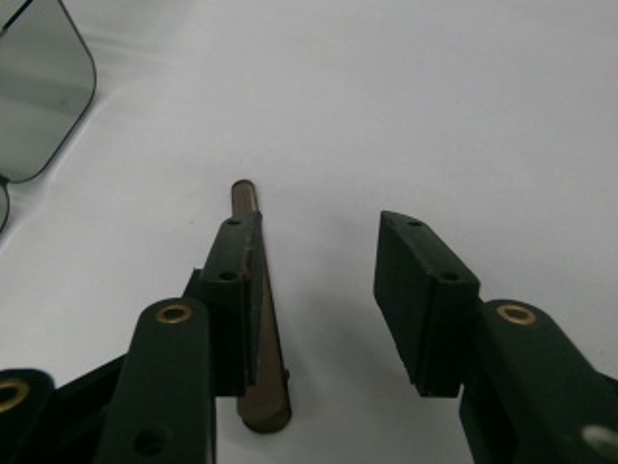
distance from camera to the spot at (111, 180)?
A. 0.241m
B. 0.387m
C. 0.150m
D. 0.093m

C

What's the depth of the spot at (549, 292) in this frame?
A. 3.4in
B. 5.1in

B

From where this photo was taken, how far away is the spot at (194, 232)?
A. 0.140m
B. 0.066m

A

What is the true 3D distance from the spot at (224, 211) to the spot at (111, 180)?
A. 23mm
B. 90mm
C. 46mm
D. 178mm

C

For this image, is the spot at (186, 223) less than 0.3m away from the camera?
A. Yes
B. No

A

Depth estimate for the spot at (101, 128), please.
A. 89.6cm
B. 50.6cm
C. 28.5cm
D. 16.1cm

D

